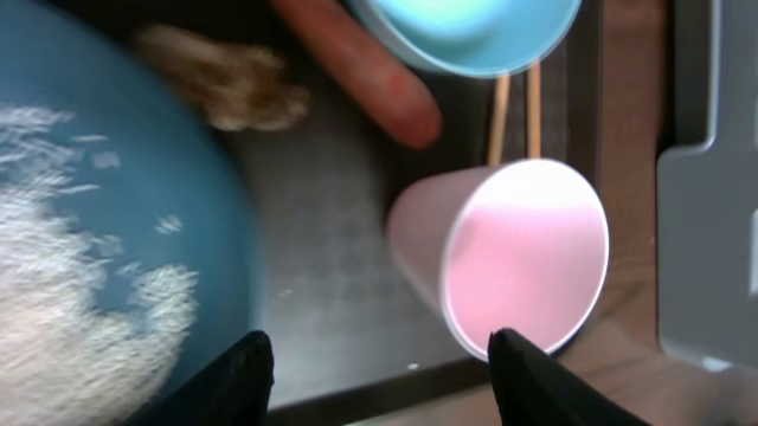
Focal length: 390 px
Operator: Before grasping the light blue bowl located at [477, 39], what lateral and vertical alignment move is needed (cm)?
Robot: Move 4.9 centimetres to the right and 6.6 centimetres up.
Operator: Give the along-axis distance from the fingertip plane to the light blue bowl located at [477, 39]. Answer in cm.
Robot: Roughly 14.4 centimetres ahead of the tips.
